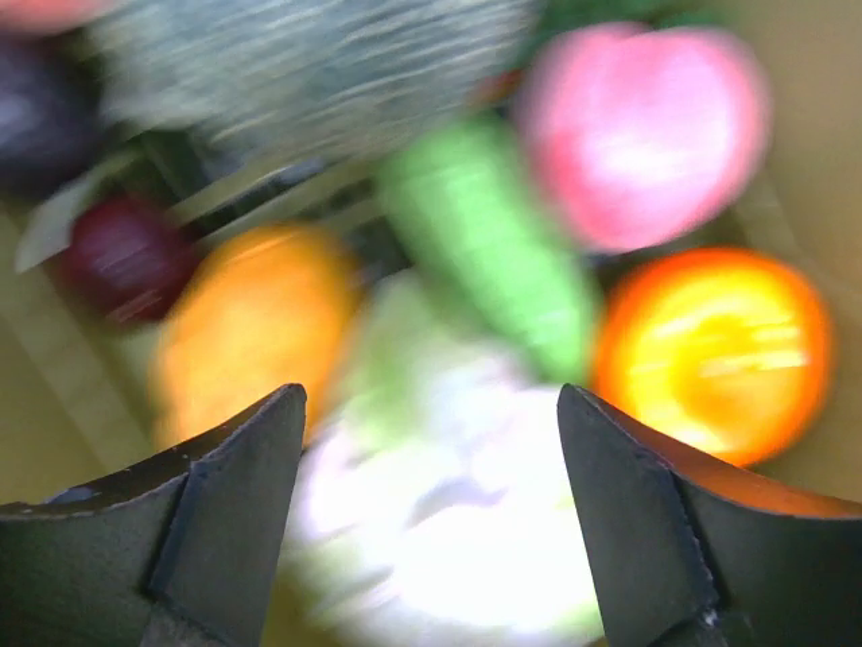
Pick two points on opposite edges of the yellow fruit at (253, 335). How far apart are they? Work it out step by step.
Actual size ~ 6.1 cm
Endpoints: (162, 338), (346, 333)
Size in pixels = sqrt((346 - 162)**2 + (338 - 333)**2) = 184 px
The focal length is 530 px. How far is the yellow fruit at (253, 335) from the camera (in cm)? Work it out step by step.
Depth = focal length * actual size / size in pixels = 530 * 6.1 / 184 = 17.6 cm
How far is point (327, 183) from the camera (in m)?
0.210
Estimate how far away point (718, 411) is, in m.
0.183
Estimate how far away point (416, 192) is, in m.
0.185
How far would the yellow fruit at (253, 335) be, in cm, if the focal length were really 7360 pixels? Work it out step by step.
Depth = focal length * actual size / size in pixels = 7360 * 6.1 / 184 = 244.0 cm
